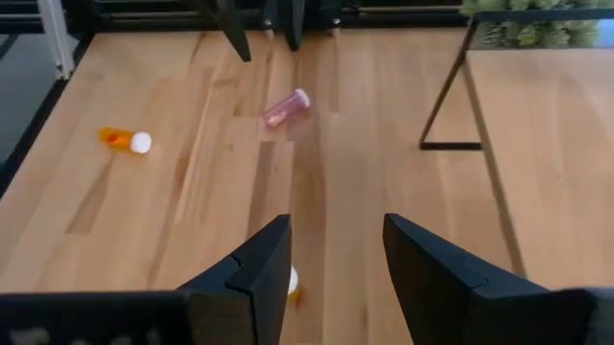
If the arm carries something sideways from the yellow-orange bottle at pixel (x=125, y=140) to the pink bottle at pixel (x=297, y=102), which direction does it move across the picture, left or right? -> right
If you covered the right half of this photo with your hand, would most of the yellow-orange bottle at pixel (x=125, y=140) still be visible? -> yes
